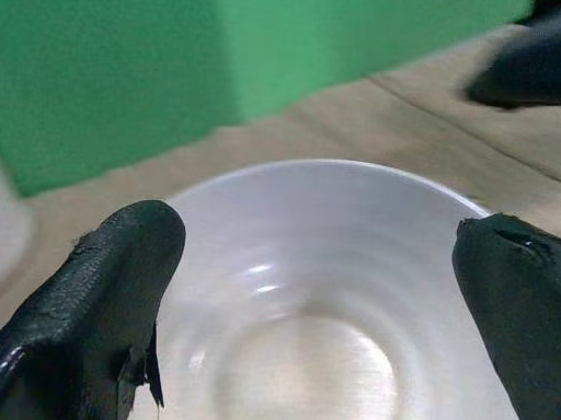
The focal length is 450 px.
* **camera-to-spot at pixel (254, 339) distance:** 8.2 in
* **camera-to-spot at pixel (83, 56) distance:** 11.9 in
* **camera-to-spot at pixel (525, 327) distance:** 3.0 in
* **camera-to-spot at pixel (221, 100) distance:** 14.7 in
